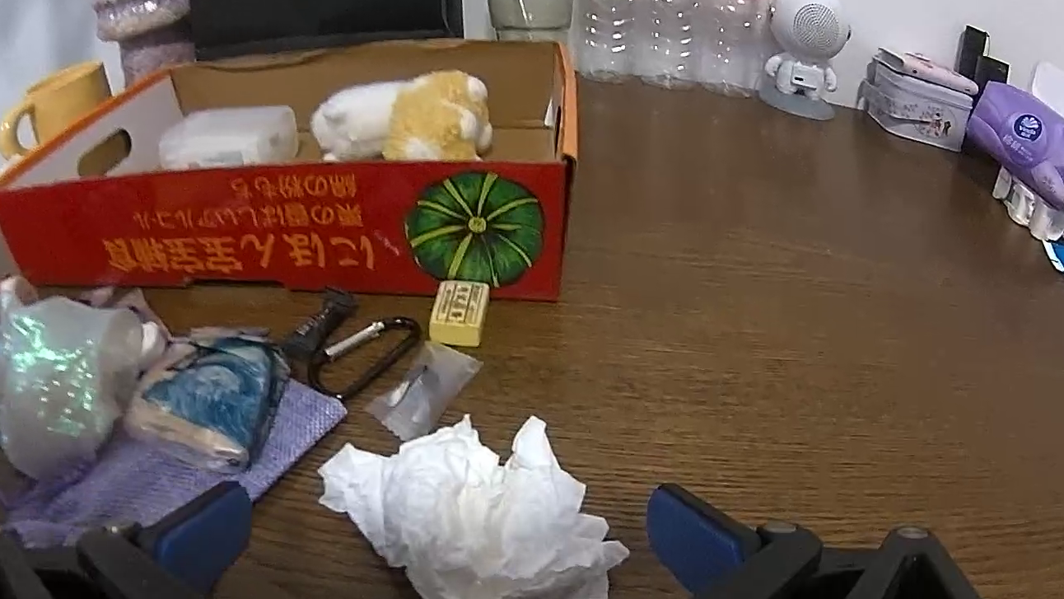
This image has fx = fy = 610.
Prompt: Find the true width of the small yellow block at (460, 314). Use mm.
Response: Looks like 23mm.

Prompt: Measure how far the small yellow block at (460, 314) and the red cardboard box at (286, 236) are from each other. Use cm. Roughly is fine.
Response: Around 9cm, point to point.

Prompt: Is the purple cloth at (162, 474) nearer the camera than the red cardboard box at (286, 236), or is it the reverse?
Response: The closer one is the purple cloth.

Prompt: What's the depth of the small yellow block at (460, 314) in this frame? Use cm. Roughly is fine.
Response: The depth is 26cm.

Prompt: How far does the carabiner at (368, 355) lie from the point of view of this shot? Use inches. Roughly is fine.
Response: The carabiner at (368, 355) sits about 10in away.

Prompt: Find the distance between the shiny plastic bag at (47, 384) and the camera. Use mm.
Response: About 166mm from the camera.

